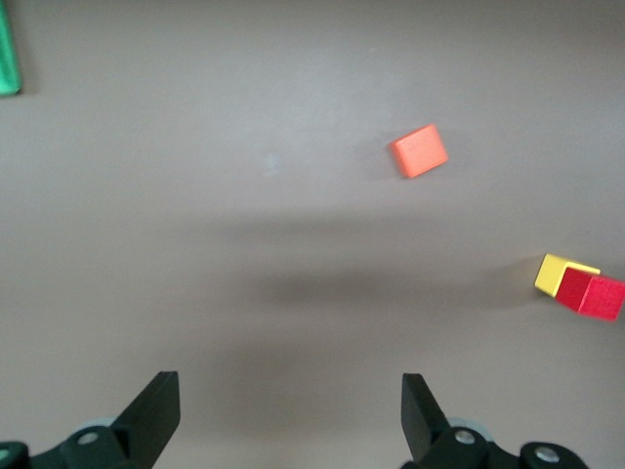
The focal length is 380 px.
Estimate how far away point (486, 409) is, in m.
0.588
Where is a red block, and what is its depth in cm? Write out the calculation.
Location: (596, 297)
Edge pixels: (585, 315), (596, 274)
Size in pixels = sqrt((596 - 585)**2 + (315 - 274)**2) = 42 px
Actual size ~ 5.1 cm
Depth = focal length * actual size / size in pixels = 380 * 5.1 / 42 = 46.1 cm
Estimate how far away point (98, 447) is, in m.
0.099
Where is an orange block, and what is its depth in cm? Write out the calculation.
Location: (420, 151)
Edge pixels: (396, 163), (441, 140)
Size in pixels = sqrt((441 - 396)**2 + (163 - 140)**2) = 51 px
Actual size ~ 6.0 cm
Depth = focal length * actual size / size in pixels = 380 * 6.0 / 51 = 44.7 cm
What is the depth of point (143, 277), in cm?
54.3
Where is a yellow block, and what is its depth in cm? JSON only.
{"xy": [548, 282], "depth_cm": 51.8}
